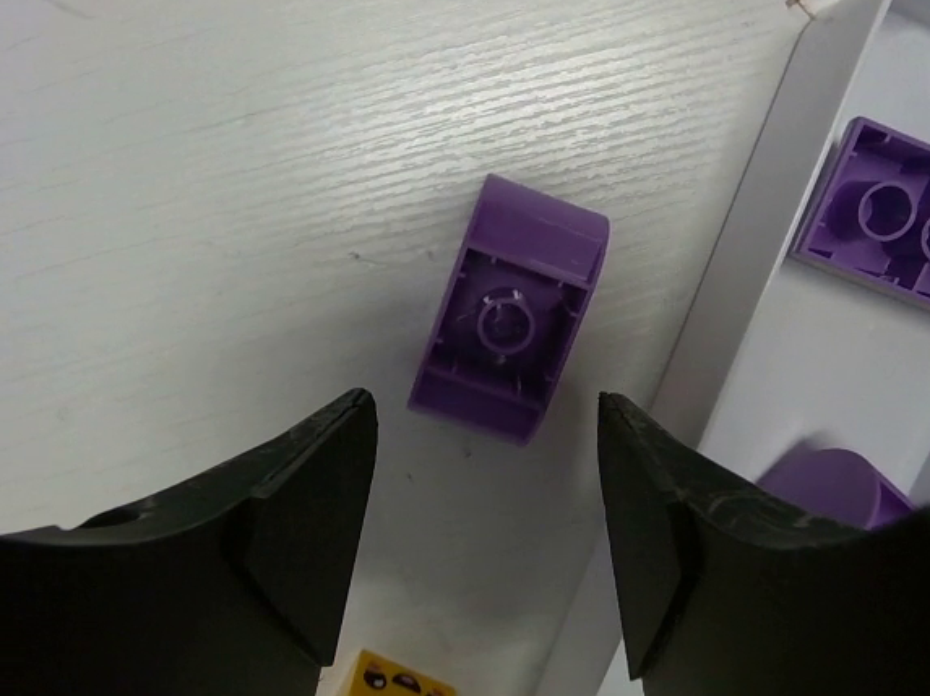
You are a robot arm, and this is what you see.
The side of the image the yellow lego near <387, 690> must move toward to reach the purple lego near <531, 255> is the right.
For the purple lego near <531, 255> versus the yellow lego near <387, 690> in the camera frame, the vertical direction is up.
